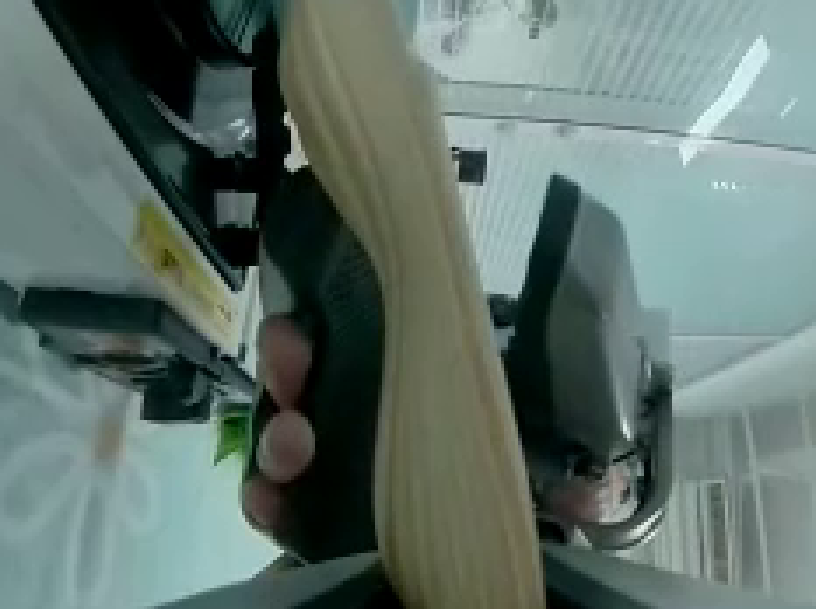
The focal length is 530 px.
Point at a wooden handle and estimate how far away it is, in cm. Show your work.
Location: (457, 544)
Edges: (377, 464), (515, 439)
Apparent size = sqrt((515 - 377)^2 + (464 - 439)^2) = 140 px
Actual size: about 2.4 cm
Depth = focal length * actual size / apparent size = 530 * 2.4 / 140 = 9.1 cm
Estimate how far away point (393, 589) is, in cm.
8.8
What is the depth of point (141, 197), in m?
0.114
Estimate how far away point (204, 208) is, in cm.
15.4
